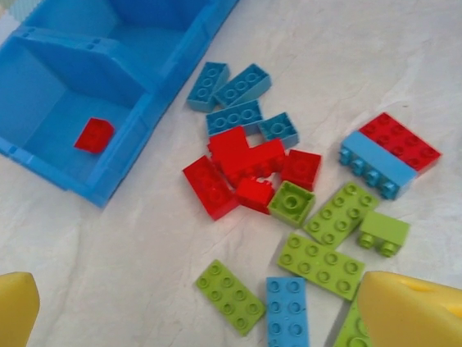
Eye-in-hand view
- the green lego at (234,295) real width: 3.1 cm.
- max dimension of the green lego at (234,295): 6.4 cm.
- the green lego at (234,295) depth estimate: 28.2 cm.
